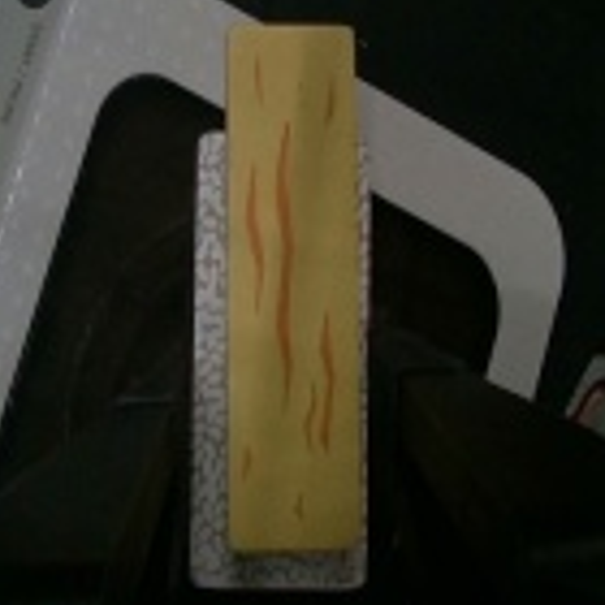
Quick one: depth of pixel (x=559, y=110) in cm?
Answer:
20.7 centimetres.
Need depth of pixel (x=512, y=248) from the camera. Report lengths in cm.
Answer:
19.0 centimetres.
Say the depth of pixel (x=468, y=248). Report lengths in cm.
Answer:
19.0 centimetres.
Determine whether pixel (x=425, y=28) is positioned at a distance of less than 8 centimetres from the camera.
Answer:
No.
Find the distance between pixel (x=503, y=231) and pixel (x=525, y=196). Report lengths in cm.
Answer:
1.0 centimetres.
What is the distance between the camera and pixel (x=563, y=84) in cm?
Answer:
20.7 centimetres.
How far from pixel (x=512, y=248) is pixel (x=425, y=28) in cm?
Answer:
5.5 centimetres.
Depth estimate for pixel (x=503, y=231), please. Report lengths in cm.
Answer:
18.9 centimetres.
